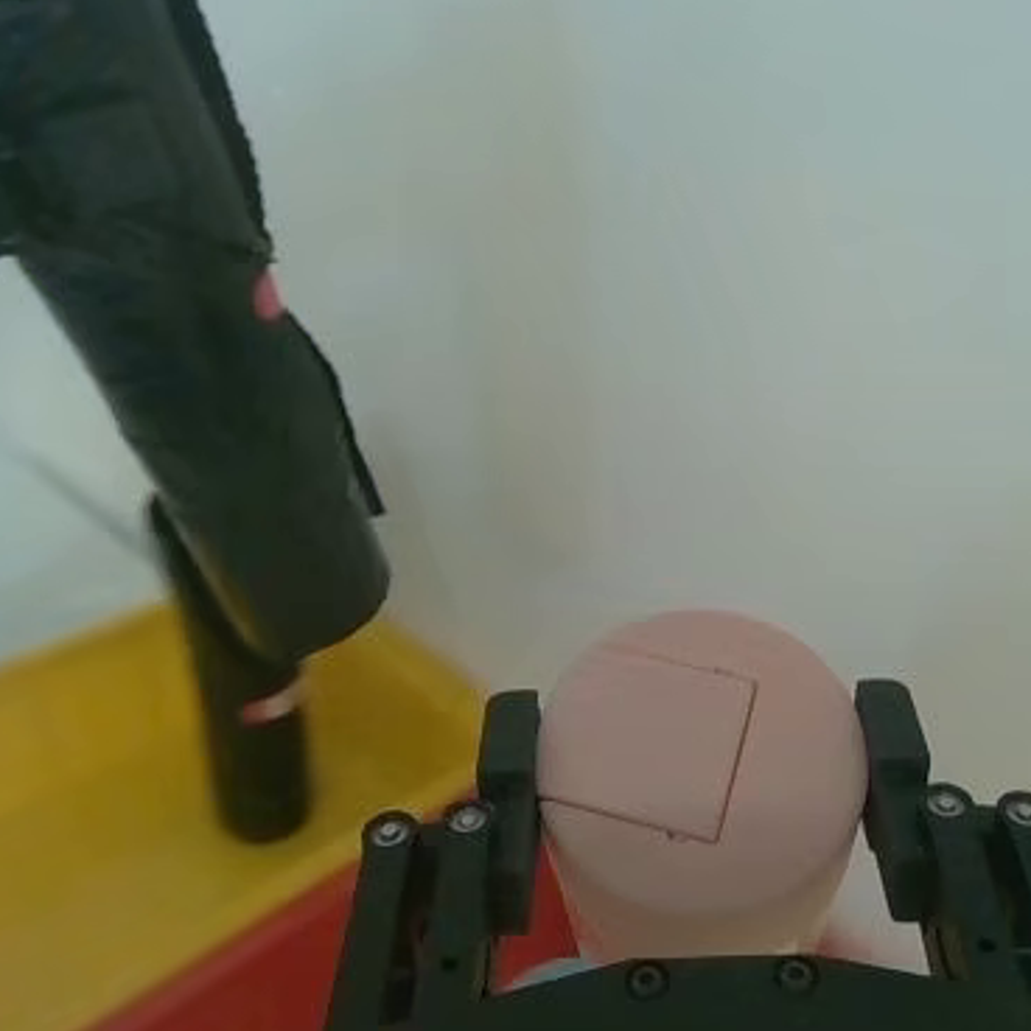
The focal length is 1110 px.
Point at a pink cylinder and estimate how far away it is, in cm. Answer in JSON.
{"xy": [690, 785], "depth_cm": 16.2}
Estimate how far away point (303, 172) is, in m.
0.44
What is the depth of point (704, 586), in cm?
37.1
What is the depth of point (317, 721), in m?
0.50
